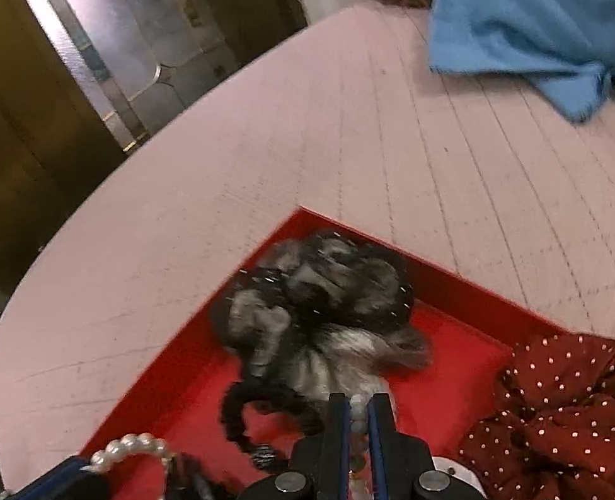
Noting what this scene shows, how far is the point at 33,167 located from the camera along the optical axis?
2.138 feet

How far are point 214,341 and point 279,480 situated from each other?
0.142m

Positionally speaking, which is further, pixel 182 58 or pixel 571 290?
pixel 182 58

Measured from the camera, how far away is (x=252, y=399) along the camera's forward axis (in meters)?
0.154

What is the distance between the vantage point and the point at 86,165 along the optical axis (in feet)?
2.427

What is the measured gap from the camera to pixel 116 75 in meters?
0.711

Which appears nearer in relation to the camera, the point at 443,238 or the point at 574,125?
the point at 443,238

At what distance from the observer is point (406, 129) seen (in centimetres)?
31.3

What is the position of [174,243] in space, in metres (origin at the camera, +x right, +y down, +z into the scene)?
(-0.110, -0.007, 0.310)

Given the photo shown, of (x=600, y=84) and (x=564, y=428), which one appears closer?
(x=564, y=428)

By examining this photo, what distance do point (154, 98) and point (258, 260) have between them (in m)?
0.764

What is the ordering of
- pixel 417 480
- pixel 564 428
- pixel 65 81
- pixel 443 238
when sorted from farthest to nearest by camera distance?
1. pixel 65 81
2. pixel 443 238
3. pixel 564 428
4. pixel 417 480

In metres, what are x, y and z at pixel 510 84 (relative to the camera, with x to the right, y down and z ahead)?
(0.192, -0.172, 0.320)

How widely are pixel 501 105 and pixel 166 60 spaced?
752mm

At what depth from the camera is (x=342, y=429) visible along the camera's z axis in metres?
0.096

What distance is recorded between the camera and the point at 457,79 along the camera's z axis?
0.346m

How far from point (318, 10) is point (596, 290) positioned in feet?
3.411

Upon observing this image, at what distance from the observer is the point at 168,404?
198 millimetres

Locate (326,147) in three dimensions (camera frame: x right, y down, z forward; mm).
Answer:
(15, -90, 330)

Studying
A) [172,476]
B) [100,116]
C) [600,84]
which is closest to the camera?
[172,476]

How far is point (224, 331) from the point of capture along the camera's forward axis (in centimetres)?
17.5

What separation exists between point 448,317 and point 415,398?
0.153ft

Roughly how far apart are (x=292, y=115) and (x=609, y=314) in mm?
337
